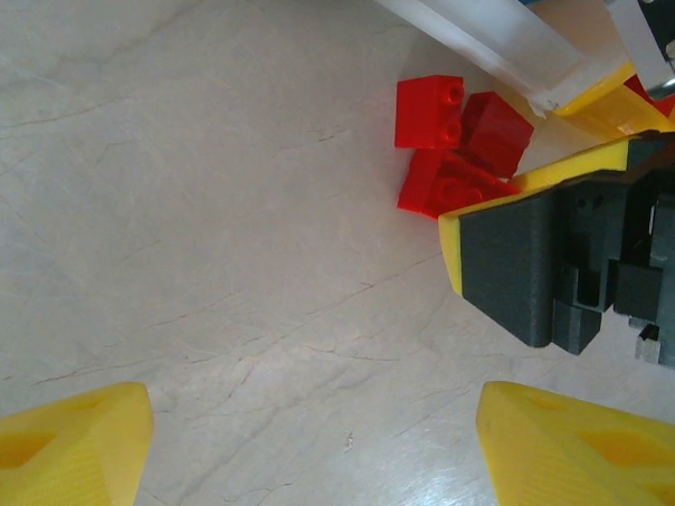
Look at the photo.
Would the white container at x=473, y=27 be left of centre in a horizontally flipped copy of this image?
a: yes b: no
a: yes
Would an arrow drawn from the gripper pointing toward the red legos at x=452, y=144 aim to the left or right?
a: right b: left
a: right
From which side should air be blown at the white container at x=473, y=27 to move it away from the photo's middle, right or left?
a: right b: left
b: left
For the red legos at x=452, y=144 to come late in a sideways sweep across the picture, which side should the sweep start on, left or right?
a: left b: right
a: left
